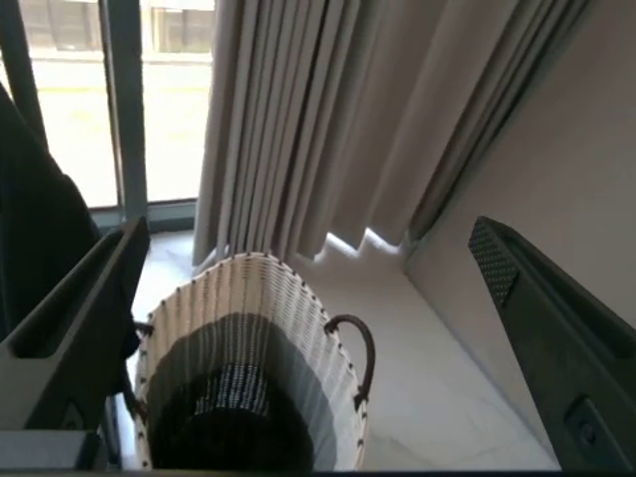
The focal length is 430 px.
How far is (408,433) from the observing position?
1231mm

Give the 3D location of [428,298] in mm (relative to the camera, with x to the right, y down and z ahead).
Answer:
(402, 222, 1637)

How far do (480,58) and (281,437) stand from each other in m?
1.124

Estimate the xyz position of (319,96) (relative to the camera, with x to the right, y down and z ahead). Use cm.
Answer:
(0.3, -37.1, 113.0)

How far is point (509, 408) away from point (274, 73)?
1.187 m

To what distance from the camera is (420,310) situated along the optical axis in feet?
5.238

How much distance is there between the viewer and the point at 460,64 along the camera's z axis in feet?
4.052

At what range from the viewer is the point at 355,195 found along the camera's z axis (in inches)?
60.08

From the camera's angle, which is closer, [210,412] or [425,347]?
[210,412]

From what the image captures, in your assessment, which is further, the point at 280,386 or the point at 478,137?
the point at 478,137

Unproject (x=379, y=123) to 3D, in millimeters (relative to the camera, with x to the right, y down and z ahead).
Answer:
(180, -343, 1314)

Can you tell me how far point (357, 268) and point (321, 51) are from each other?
33.22 inches

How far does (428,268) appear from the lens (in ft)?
5.393

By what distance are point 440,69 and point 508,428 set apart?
1.056m

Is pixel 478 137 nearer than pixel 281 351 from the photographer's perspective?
No

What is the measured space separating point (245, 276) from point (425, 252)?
92.9cm

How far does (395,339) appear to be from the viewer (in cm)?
146.2

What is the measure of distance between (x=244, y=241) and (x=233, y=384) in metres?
0.509

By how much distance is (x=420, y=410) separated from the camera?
129.4 centimetres

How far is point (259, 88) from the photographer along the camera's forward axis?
103.4 centimetres

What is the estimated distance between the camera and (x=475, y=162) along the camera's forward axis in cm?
147.9
